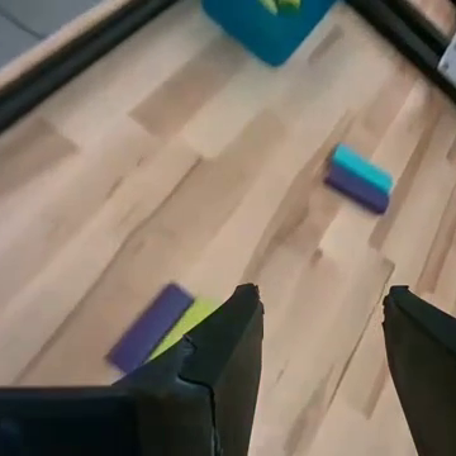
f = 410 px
Which way should I push the purple block located at (152, 324) to get it farther from the cyan block located at (347, 158): right or left, from the camera's view? Answer: left
With x increasing rightward in the image, would sorting the list [the cyan block located at (347, 158), the purple block located at (152, 324)] by ascending x leave it unchanged? Answer: no
